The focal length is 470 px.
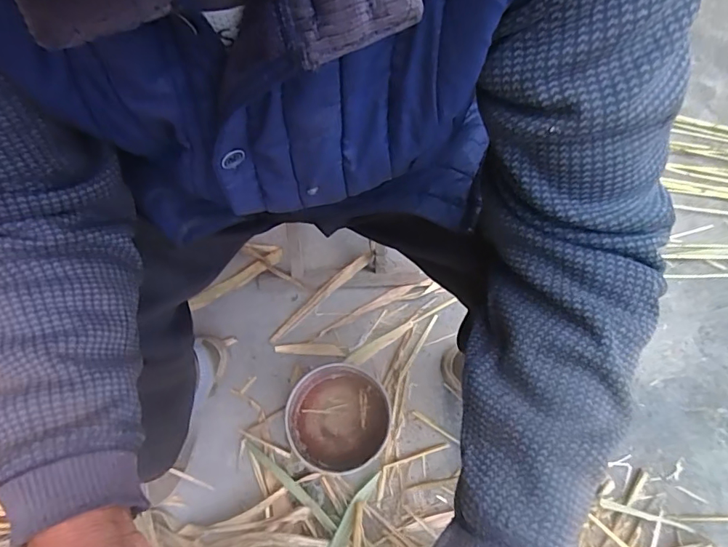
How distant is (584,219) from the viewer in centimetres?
26.8

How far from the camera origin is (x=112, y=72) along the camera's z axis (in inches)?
8.78

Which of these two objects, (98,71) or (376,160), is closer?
(98,71)

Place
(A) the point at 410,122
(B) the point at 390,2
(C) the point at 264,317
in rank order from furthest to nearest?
1. (C) the point at 264,317
2. (A) the point at 410,122
3. (B) the point at 390,2

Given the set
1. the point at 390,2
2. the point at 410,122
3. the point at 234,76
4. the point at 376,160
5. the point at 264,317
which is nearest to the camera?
the point at 390,2

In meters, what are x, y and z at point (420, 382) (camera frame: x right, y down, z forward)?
(0.098, 0.191, 0.830)

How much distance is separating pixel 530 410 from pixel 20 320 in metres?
0.312

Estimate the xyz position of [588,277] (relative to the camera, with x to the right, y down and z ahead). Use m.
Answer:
(0.132, 0.002, 0.280)

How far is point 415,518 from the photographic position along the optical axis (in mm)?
718

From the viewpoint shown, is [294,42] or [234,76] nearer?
[294,42]

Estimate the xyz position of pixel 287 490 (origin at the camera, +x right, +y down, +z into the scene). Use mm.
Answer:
(-119, 338, 740)

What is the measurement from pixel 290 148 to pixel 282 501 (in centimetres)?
64.0

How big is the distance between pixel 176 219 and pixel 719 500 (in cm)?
87.2

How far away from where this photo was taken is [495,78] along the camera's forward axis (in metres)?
0.242

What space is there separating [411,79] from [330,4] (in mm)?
70

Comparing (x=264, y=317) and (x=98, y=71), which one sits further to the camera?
(x=264, y=317)

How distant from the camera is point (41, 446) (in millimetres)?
257

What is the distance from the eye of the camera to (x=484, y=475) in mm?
275

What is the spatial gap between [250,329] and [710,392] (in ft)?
2.658

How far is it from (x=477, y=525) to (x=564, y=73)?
0.238 metres

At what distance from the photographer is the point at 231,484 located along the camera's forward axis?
75.0 cm

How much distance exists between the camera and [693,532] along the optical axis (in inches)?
28.00

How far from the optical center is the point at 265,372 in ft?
2.731
